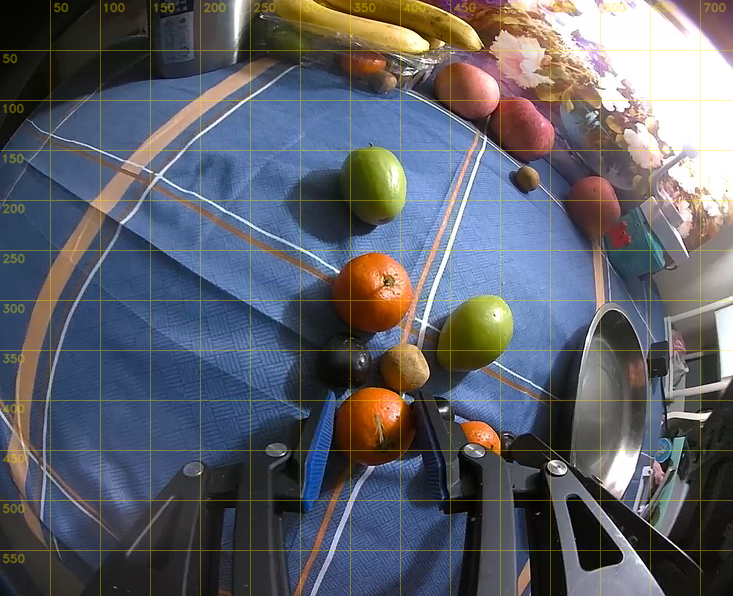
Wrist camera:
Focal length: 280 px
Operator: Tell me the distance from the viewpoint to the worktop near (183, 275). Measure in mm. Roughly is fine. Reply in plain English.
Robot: It's roughly 124 millimetres from the lens.
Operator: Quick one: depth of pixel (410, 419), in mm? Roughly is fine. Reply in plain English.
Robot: About 118 millimetres.
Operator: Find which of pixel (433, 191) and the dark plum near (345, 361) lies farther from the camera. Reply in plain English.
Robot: Farther: pixel (433, 191)
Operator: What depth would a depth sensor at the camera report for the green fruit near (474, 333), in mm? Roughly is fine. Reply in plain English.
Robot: Depth: 141 millimetres.
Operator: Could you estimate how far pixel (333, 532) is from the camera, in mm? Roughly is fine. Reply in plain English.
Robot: Maybe 122 millimetres.
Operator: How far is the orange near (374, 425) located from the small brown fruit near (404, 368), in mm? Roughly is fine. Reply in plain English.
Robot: Approximately 36 millimetres.
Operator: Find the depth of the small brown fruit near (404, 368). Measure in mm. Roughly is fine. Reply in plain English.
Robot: About 136 millimetres from the camera.
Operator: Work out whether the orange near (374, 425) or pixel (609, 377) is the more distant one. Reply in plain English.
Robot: The farther one is pixel (609, 377).
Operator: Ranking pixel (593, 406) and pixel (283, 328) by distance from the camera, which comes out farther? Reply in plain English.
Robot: My answer is pixel (593, 406).
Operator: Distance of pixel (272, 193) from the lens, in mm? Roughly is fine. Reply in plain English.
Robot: 149 millimetres from the camera.
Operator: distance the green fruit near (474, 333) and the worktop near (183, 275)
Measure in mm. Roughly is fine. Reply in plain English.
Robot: Around 158 millimetres, point to point.
